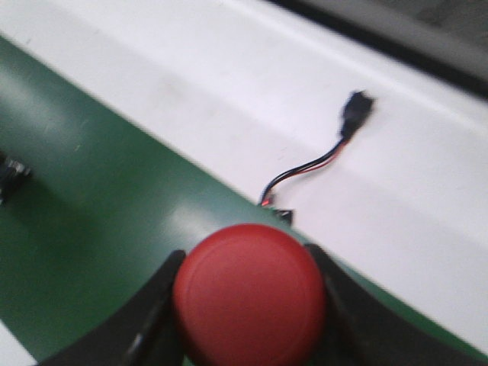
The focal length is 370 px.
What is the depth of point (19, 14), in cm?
43.5
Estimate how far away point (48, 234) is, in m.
0.25
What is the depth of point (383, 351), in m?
0.06
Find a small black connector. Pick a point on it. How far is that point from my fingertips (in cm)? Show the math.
Where the fingertips would meet: at (251, 277), depth ≈ 11.7 cm
Small black connector: at (358, 107), depth ≈ 29.8 cm
Forward = object depth - fingertip depth = 29.8 - 11.7 = 18.1 cm
Right of the fingertips ≈ 9.0 cm
Down from the fingertips ≈ -8.5 cm
Straight-line distance = √(forward² + right² + down²) = √(18.1² + 9.0² + (-8.5)²) = 21.9 cm
